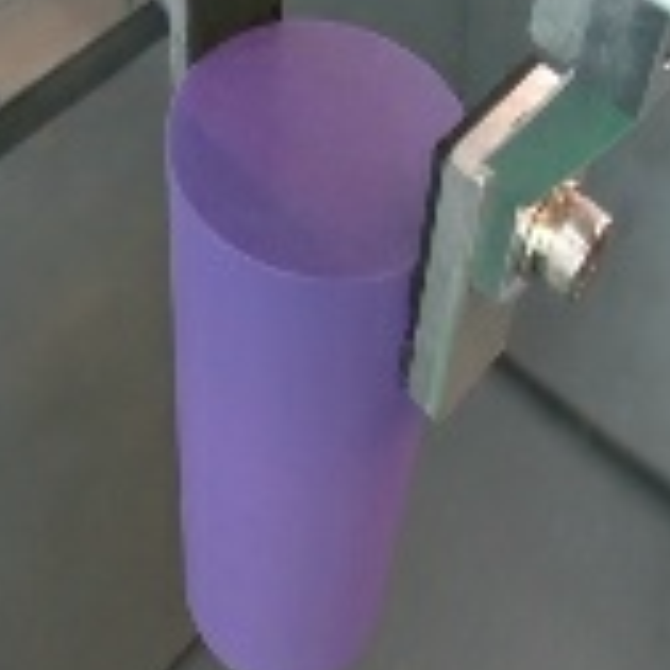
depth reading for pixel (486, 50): 57 centimeters
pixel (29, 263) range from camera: 39 centimeters
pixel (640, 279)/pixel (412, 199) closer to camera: Pixel (412, 199)
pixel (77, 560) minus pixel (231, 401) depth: 26 centimeters
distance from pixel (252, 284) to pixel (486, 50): 47 centimeters
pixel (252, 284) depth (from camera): 13 centimeters
